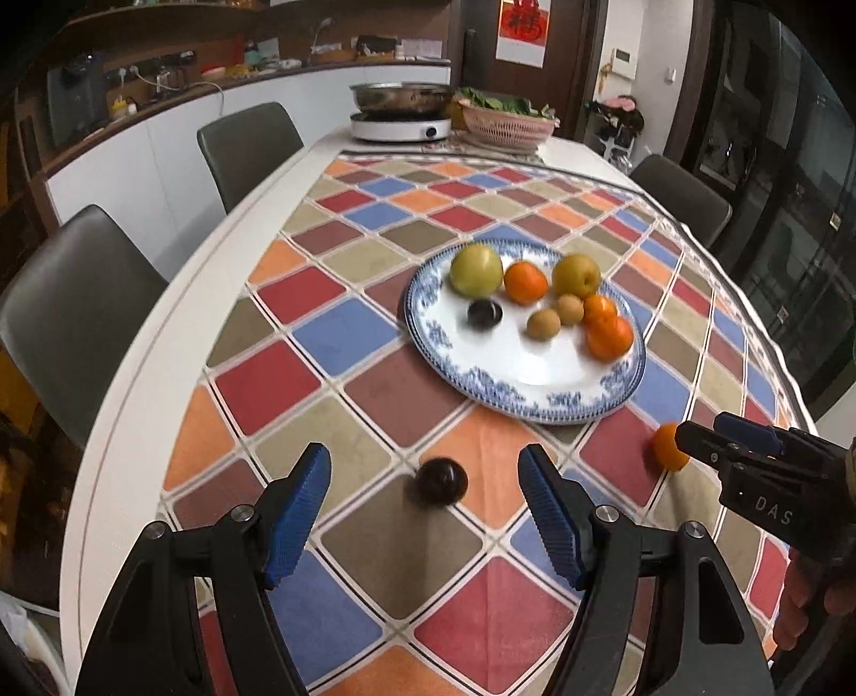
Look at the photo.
<question>Which one is physically more compact, the pear near x=575, y=276 or the dark plum near x=442, y=481?</question>
<answer>dark plum</answer>
<question>The pear near x=575, y=276 is the goal; which way does the dark plum near x=442, y=481 move relative to the camera: farther or closer?</question>
<answer>farther</answer>
<question>I need the dark plum near x=442, y=481 at the pear near x=575, y=276. Do I move it left or right in the picture?</question>
<answer>right</answer>
